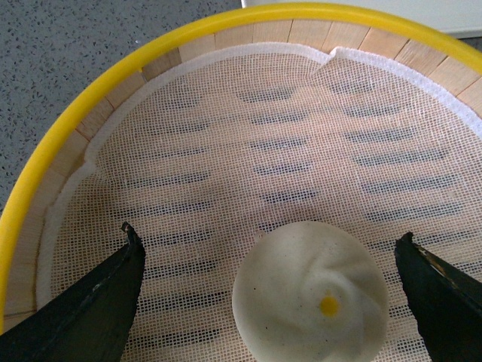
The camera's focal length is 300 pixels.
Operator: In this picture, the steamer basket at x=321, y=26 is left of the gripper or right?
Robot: right
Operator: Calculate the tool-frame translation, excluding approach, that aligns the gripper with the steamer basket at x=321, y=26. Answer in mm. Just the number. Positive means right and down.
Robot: [27, -64]
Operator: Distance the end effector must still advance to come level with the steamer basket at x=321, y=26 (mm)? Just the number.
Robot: 73
